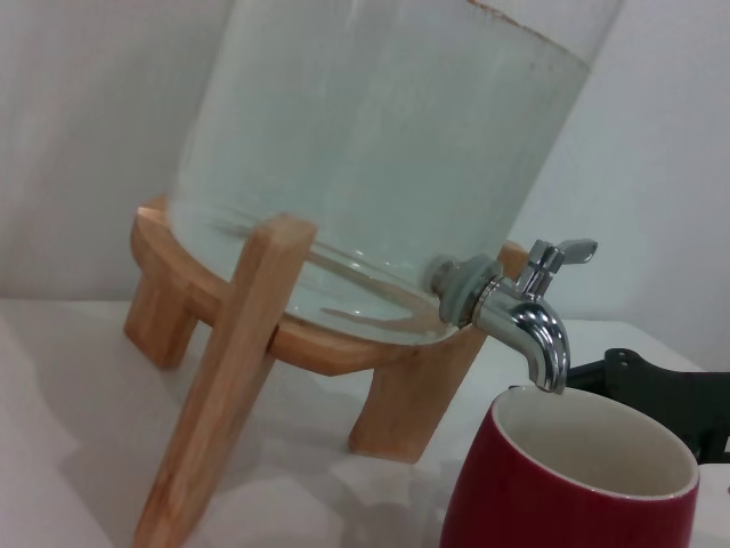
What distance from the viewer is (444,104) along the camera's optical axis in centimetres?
25.0

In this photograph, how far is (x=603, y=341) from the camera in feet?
2.52

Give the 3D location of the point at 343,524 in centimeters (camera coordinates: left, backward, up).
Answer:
(0.6, -32.5, -11.5)

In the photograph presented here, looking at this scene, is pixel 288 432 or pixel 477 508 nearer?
pixel 477 508

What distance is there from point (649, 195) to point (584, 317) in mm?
155

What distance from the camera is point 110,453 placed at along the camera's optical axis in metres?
0.31

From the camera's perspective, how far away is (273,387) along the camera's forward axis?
1.337 ft

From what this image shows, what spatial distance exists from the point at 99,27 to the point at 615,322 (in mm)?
696

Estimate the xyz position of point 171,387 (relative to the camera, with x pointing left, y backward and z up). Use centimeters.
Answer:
(9.8, -36.9, -5.8)

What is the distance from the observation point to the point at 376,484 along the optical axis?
0.36m

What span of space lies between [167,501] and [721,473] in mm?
483

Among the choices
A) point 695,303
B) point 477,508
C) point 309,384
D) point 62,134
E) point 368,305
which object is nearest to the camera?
point 477,508

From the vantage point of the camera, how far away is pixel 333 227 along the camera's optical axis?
0.906 ft

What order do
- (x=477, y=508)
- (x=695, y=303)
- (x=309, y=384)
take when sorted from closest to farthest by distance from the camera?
(x=477, y=508) < (x=309, y=384) < (x=695, y=303)

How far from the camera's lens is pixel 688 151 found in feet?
2.41

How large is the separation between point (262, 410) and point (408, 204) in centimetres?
16.8

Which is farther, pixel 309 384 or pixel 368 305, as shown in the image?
pixel 309 384

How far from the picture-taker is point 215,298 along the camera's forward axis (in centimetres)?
24.6

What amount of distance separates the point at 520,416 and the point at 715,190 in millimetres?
664

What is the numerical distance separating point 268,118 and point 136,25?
0.14m

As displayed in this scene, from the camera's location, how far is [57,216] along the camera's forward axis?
384mm

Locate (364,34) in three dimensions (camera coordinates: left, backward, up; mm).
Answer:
(-2, -244, 85)

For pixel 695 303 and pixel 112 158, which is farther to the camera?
pixel 695 303
